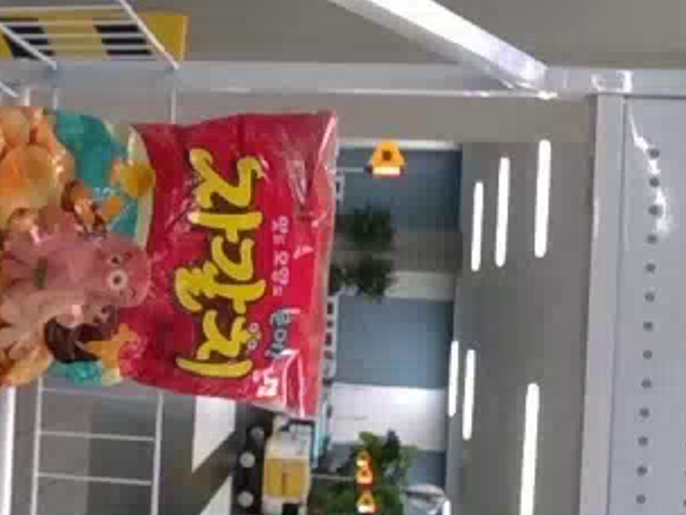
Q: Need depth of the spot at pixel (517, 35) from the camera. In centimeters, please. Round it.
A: It's about 155 centimeters away.
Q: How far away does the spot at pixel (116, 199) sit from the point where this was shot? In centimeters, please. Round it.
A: 45 centimeters or so.
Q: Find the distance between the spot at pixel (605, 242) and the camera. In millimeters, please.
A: About 523 millimeters.
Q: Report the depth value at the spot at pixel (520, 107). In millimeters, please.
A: Roughly 1903 millimeters from the viewpoint.
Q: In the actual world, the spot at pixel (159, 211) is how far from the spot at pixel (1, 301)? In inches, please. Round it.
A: Estimated: 4 inches.
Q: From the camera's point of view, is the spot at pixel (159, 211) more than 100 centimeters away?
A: Nope.
